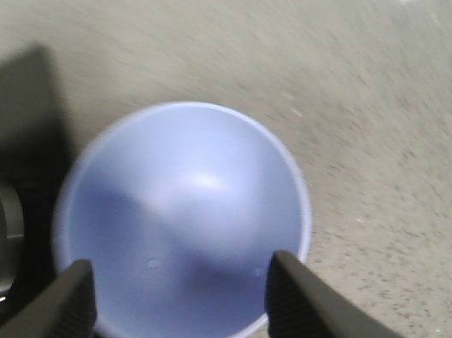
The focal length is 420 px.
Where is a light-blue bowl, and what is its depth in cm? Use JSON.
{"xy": [181, 201], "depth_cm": 31.1}
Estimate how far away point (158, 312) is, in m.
0.263
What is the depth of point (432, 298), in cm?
25.3
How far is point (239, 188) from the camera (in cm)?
30.2
